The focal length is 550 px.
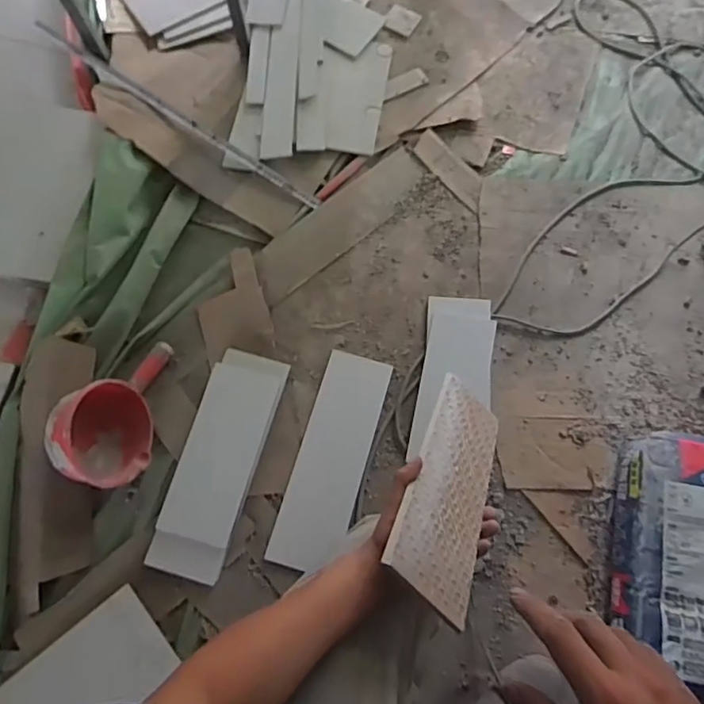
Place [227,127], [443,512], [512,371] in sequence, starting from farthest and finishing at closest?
[227,127]
[512,371]
[443,512]

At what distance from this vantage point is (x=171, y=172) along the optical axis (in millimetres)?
1153

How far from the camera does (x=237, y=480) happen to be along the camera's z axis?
3.173 feet

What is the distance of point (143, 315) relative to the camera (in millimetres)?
1061

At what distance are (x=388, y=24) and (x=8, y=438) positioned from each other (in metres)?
1.218

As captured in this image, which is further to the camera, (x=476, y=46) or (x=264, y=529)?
(x=476, y=46)

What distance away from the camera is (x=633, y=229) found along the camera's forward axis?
121.8 centimetres

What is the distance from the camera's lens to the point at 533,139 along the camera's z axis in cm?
128.5

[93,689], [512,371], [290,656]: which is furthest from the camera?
[512,371]

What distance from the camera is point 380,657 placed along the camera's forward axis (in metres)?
0.623

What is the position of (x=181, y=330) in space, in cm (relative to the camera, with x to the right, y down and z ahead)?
(-33.3, -4.2, 107.6)

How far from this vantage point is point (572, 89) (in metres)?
1.318

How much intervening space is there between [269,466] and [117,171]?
0.662 meters

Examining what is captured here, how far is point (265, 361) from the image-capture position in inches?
41.56

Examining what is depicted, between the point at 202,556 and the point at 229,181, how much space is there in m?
0.747

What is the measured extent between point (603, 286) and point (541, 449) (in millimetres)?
383

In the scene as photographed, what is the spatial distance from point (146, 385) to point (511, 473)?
0.695 meters

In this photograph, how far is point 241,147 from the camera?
1.202 meters

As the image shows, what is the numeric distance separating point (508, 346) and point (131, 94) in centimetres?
98.0

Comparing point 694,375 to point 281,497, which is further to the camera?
point 694,375

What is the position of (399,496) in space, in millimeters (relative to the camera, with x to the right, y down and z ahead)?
(59, 177, 678)

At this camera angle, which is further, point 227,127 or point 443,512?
point 227,127

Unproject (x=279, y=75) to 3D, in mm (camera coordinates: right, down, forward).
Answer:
(-165, -628, 1256)
